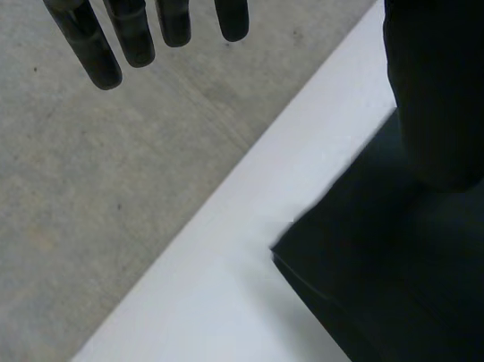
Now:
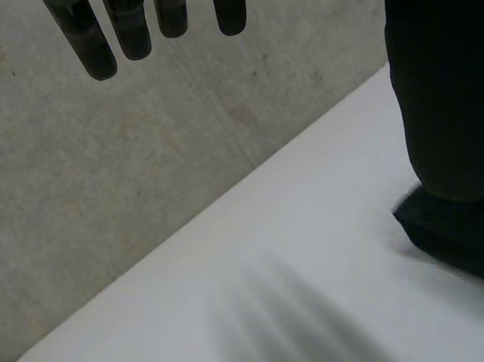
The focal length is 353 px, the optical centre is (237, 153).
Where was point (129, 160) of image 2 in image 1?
[99, 171]
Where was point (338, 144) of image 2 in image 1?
[337, 103]
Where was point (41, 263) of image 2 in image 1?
[19, 311]
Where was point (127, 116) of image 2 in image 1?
[85, 120]
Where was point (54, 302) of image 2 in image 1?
[45, 353]
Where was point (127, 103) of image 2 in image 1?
[82, 104]
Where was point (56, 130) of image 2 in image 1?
[3, 153]
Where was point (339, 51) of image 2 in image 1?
[316, 1]
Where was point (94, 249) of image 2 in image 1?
[80, 282]
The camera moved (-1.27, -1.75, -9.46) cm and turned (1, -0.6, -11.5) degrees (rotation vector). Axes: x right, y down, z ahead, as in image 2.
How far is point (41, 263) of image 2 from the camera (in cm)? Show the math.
In image 1: (19, 311)
Lens distortion: small
With the camera's turn undone = (19, 311) rotated by (-1, 0.6, 11.5) degrees = (-5, 271)
Disparity in x = -5 - 41 = -46 px
Pixels from centre = -5 - 237 = -242 px
Depth = (focal length * move right - pixels from centre * move ahead) / disparity = (353 * (-1.27) - (-242) * (-9.46)) / (-46) = (-448.31 - 2289.32) / (-46) = -2737.63 / (-46) = 59.5 cm
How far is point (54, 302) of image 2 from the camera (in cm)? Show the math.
In image 1: (45, 353)
Lens distortion: small
With the camera's turn undone = (45, 353) rotated by (-1, 0.6, 11.5) degrees = (11, 318)
Disparity in x = 11 - 54 = -43 px
Pixels from centre = 11 - 237 = -226 px
Depth = (focal length * move right - pixels from centre * move ahead) / disparity = (353 * (-1.27) - (-226) * (-9.46)) / (-43) = (-448.31 - 2137.96) / (-43) = -2586.27 / (-43) = 60.1 cm
